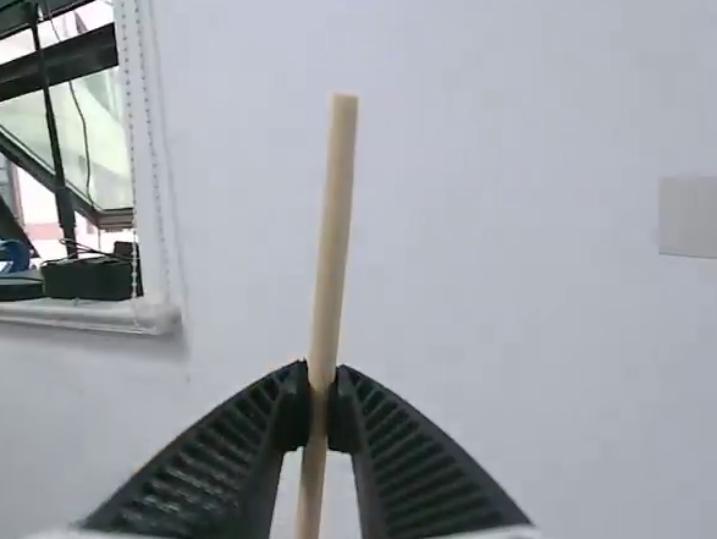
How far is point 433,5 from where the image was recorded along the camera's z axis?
444 mm

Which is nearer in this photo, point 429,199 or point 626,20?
point 626,20

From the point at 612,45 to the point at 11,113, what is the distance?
1.01 m

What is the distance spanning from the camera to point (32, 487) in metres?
0.85

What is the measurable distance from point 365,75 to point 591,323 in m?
0.28

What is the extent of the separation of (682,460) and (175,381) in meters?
0.53

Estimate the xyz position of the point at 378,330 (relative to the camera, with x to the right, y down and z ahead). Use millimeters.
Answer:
(19, 58, 524)

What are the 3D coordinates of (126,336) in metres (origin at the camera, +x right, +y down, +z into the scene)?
(-0.287, 0.083, 0.683)

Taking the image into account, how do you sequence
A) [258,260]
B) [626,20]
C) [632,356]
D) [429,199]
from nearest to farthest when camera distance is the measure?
[626,20], [632,356], [429,199], [258,260]

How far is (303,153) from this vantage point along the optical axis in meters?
0.53

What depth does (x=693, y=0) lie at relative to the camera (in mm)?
362

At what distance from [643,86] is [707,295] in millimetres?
155

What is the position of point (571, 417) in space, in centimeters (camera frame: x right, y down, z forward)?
(17.5, 12.2, 45.6)

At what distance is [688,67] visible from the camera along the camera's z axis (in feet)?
1.22

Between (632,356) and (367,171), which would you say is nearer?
(632,356)

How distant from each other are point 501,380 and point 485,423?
0.04 metres

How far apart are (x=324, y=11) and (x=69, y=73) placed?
1.871ft

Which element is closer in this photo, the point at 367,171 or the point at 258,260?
the point at 367,171

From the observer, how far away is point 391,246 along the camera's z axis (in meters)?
0.50

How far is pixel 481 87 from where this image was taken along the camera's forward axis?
1.437 feet

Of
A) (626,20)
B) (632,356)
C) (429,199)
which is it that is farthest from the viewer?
(429,199)

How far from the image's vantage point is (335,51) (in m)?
0.49

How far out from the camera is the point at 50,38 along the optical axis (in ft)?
2.83
